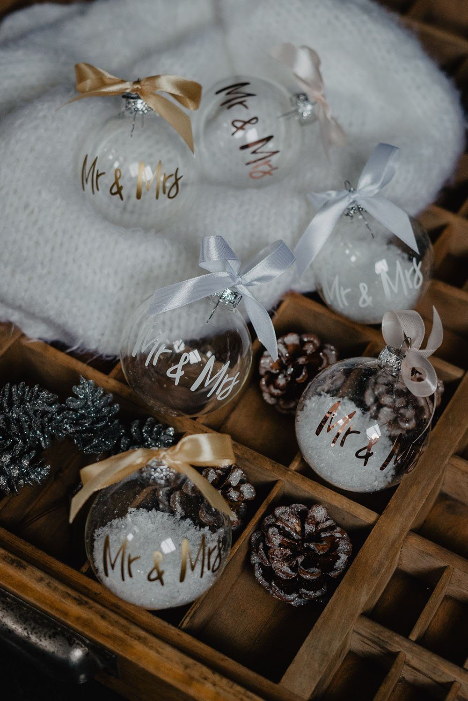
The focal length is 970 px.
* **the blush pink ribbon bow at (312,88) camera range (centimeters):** 64
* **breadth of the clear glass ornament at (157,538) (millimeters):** 76
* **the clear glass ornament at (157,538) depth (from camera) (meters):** 0.50
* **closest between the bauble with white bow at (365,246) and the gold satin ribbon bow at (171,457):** gold satin ribbon bow
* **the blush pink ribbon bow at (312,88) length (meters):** 0.08
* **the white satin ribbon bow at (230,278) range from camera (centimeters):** 55
